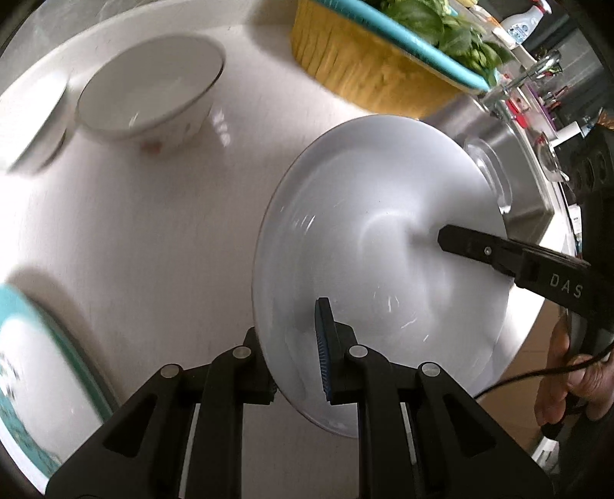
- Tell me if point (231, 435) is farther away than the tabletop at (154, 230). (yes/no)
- No
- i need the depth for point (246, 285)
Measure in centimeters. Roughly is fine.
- 17 cm
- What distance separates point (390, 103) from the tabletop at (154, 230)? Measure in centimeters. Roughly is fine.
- 26 cm
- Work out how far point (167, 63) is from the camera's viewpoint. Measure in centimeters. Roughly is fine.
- 18 cm
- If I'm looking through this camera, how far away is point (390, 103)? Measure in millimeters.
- 206 mm
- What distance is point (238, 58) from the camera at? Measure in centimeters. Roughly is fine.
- 21 cm
